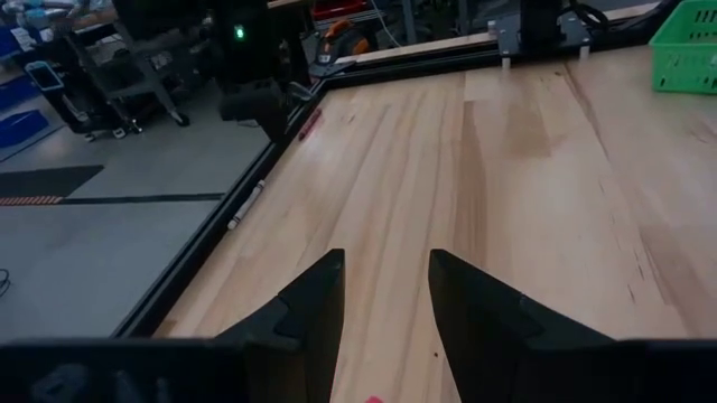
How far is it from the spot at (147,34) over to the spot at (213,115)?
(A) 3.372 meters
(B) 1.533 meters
(A) 3.372 meters
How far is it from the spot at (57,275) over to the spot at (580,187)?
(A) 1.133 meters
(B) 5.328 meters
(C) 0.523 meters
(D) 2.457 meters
(D) 2.457 meters
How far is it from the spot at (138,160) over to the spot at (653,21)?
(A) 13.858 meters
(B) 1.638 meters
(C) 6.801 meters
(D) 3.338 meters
(D) 3.338 meters
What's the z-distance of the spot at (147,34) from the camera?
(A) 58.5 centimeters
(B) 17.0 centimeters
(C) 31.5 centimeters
(C) 31.5 centimeters
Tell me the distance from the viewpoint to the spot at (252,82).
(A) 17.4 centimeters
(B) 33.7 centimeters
(B) 33.7 centimeters
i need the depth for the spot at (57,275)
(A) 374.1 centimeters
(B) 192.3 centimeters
(B) 192.3 centimeters
